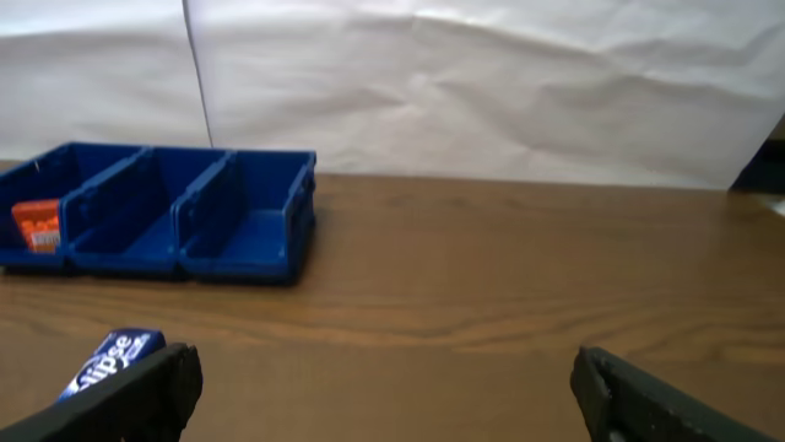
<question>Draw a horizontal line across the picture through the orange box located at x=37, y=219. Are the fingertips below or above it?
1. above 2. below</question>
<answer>2.</answer>
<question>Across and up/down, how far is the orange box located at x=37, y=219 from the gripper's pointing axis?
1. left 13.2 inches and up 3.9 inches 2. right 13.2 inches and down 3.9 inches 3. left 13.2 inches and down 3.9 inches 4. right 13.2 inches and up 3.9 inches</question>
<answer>3.</answer>
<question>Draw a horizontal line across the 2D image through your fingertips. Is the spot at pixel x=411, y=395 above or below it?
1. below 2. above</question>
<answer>1.</answer>
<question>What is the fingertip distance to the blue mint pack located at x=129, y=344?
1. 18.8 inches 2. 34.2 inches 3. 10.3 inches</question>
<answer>3.</answer>
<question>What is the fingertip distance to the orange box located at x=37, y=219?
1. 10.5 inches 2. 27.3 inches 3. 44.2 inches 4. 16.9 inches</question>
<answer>4.</answer>
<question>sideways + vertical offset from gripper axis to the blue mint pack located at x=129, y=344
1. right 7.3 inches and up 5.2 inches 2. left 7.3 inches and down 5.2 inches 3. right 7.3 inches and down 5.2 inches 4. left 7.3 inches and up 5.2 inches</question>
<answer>2.</answer>
